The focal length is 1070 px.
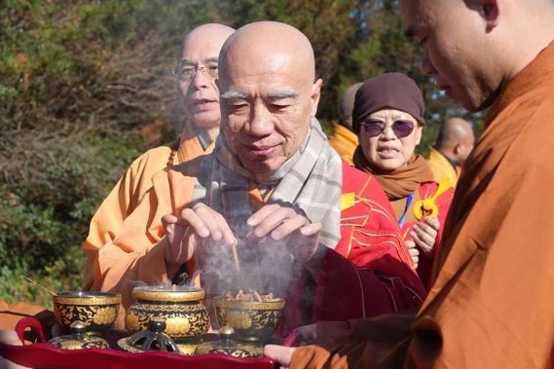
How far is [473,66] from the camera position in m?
2.47

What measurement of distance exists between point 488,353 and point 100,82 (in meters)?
13.2

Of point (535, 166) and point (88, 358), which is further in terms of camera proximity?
point (88, 358)

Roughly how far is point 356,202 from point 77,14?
10.5 meters

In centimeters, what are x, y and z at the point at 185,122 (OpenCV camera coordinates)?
(-40, -27, 462)

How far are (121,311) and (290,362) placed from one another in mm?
916

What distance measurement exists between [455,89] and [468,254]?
1.66 feet

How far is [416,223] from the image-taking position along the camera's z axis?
15.2ft

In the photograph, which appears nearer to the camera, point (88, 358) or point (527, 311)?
point (527, 311)

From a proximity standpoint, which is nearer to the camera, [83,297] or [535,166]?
[535,166]

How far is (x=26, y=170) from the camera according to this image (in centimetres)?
1394

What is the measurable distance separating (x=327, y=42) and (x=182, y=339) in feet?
59.6

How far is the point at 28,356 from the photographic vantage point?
274cm

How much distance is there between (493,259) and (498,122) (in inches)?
13.6

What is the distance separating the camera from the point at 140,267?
3505mm

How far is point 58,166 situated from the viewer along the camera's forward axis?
14.0 meters

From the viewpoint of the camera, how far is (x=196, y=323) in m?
2.92

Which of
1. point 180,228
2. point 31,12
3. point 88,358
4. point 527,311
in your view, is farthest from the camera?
point 31,12

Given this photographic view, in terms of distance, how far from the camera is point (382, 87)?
556cm

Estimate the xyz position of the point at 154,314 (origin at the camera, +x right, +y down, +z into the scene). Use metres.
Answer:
(-0.33, 0.35, 2.88)

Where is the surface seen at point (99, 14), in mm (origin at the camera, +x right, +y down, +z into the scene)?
(-2345, -2260, 13941)

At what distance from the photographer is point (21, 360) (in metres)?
2.75

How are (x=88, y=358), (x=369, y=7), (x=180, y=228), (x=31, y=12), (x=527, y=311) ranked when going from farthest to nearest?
1. (x=369, y=7)
2. (x=31, y=12)
3. (x=180, y=228)
4. (x=88, y=358)
5. (x=527, y=311)
